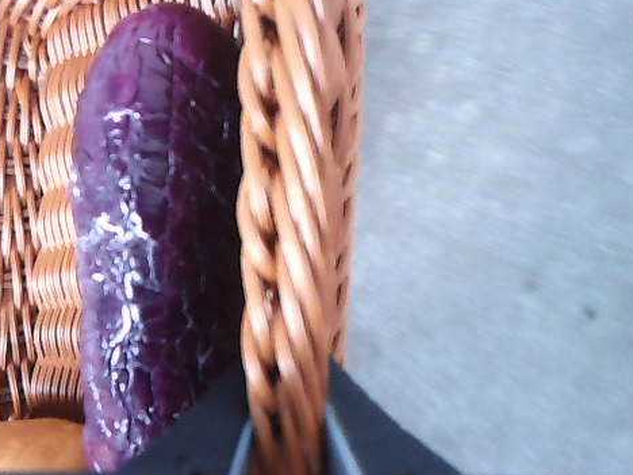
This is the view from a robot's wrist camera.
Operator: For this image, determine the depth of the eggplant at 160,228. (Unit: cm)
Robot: It's about 13.1 centimeters away.
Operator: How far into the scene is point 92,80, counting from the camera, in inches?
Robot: 5.4 inches.
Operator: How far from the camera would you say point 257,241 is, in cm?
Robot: Depth: 9.9 centimeters.
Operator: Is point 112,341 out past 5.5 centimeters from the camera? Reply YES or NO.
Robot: YES
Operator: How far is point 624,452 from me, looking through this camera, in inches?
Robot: That's 9.4 inches.
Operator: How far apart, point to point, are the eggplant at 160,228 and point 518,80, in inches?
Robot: Somewhere around 7.8 inches.
